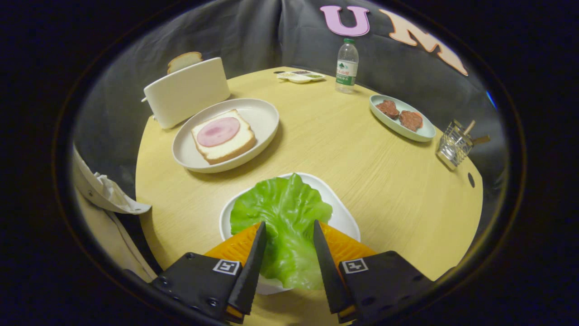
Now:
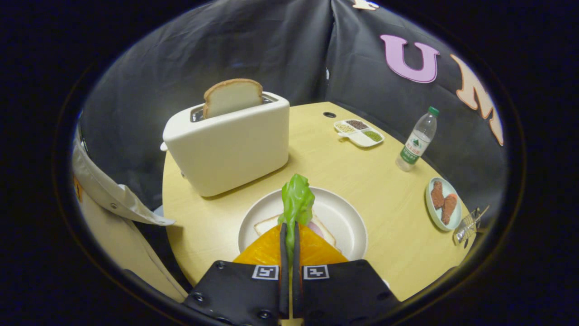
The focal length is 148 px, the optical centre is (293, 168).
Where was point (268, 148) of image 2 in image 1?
[210, 85]
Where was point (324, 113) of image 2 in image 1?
[274, 72]
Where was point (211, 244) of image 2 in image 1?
[167, 155]
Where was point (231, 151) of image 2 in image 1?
[186, 88]
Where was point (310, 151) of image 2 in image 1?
[252, 91]
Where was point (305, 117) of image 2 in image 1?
[256, 76]
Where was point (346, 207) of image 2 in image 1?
[264, 106]
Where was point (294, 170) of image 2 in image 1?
hidden
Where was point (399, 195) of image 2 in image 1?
[334, 106]
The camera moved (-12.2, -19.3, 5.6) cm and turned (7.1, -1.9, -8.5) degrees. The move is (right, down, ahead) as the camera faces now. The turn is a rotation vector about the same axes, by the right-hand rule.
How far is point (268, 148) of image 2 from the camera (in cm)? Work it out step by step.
In image 1: (210, 85)
Lens distortion: too large to triangulate
Estimated depth: about 25.3 cm
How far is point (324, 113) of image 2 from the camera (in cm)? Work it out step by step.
In image 1: (274, 72)
Lens distortion: too large to triangulate
Estimated depth: about 56.2 cm
